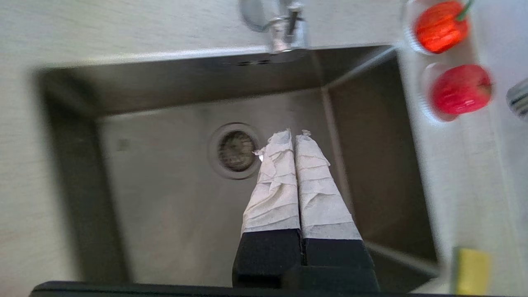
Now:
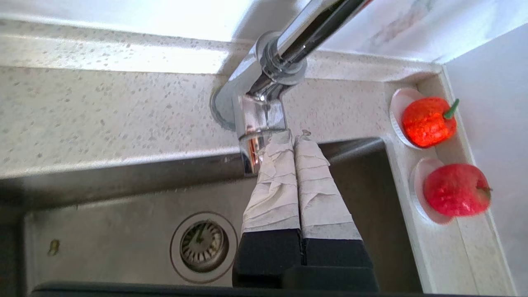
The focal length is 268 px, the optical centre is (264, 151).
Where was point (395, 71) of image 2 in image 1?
out of view
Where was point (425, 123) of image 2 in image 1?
[436, 28]
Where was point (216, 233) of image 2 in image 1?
[245, 142]
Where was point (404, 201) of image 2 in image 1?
[411, 103]
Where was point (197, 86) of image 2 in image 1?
out of view
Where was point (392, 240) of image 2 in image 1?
[399, 141]
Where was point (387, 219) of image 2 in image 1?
[396, 123]
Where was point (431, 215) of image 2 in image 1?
[436, 114]
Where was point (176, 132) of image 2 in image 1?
[214, 31]
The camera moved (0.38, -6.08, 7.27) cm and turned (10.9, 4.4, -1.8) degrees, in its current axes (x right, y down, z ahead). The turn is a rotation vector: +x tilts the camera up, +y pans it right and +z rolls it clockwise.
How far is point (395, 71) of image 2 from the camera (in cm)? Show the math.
Same point in image 1: out of view, so can't triangulate
Depth ≈ 39.1 cm
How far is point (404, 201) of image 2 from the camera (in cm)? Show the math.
Same point in image 1: (411, 103)
Lens distortion: small
With the camera's turn undone = (411, 103) rotated by (-10.9, -4.4, 1.8) degrees = (384, 159)
Shift in y = 159 − 201 = -42 px
Pixels from centre = 159 − 151 = 8 px
Depth = (focal length × move down − pixels from centre × move ahead) / shift = (268 × (-6.08) − 8 × 7.27) / (-42) = (-1629.44 − 58.16) / (-42) = -1687.6 / (-42) = 40.2 cm
